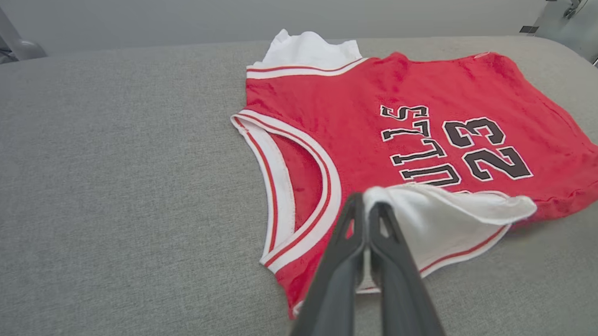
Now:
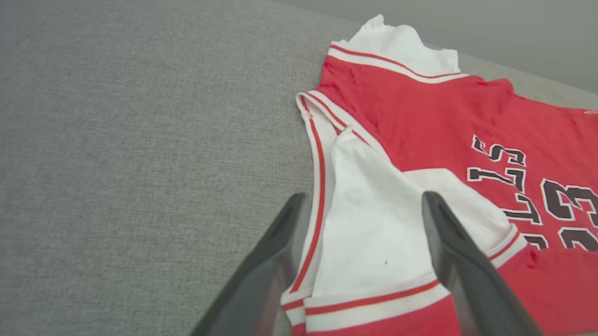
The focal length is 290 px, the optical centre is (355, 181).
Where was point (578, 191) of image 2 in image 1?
[476, 121]
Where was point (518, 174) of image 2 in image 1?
[423, 124]
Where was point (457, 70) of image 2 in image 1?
[358, 56]
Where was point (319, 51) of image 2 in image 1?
[240, 76]
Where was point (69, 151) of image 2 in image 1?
[72, 212]
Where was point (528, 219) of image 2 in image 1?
[434, 155]
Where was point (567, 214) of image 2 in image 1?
[467, 142]
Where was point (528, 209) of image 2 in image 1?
[433, 148]
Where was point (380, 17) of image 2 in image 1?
[284, 31]
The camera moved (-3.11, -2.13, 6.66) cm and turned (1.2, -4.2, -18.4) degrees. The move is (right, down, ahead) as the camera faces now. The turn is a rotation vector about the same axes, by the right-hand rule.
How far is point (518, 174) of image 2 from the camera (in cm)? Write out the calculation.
Match in image 1: (423, 124)
Lens distortion: small
Corrected for the turn = (423, 124) rotated by (-1.2, 4.2, 18.4) degrees = (459, 157)
Disparity in x = 459 - 518 = -59 px
Pixels from centre = 459 - 355 = 104 px
Depth = (focal length * move right - pixels from centre * move ahead) / disparity = (290 * (-3.11) - 104 * 6.66) / (-59) = (-901.9 - 692.64) / (-59) = -1594.54 / (-59) = 27.0 cm
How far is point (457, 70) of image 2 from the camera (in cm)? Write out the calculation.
Match in image 1: (358, 56)
Lens distortion: small
Corrected for the turn = (358, 56) rotated by (-1.2, 4.2, 18.4) degrees = (417, 73)
Disparity in x = 417 - 457 = -40 px
Pixels from centre = 417 - 355 = 62 px
Depth = (focal length * move right - pixels from centre * move ahead) / disparity = (290 * (-3.11) - 62 * 6.66) / (-40) = (-901.9 - 412.92) / (-40) = -1314.82 / (-40) = 32.9 cm
